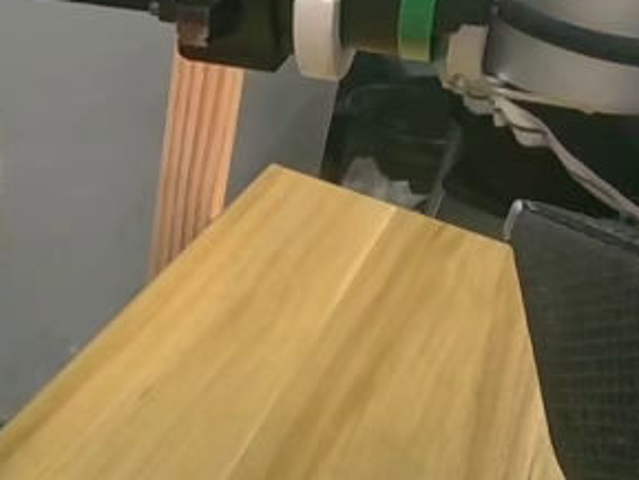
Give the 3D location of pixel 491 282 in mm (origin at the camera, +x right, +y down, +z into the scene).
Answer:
(106, 25, 580)

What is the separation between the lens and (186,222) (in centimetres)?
60.4

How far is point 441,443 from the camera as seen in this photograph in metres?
0.458

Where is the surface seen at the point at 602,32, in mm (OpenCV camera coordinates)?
(66, -50, 215)

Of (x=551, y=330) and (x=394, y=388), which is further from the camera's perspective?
(x=394, y=388)

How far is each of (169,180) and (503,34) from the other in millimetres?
397

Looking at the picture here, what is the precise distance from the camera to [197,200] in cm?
59.1

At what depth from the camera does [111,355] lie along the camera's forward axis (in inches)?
18.98

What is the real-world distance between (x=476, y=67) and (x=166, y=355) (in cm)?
30.6

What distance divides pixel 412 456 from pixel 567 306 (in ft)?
1.189

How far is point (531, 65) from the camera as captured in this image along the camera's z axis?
0.737 ft

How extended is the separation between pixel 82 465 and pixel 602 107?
11.42 inches

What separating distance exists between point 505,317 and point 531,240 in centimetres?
45.0

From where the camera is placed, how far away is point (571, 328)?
3.87 inches

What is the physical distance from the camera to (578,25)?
214mm

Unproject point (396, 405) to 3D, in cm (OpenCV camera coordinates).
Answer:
(3.8, 8.5, 47.8)

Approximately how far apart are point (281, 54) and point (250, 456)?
0.250 metres

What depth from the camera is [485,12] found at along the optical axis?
0.217 m

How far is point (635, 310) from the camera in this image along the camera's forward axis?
87 millimetres
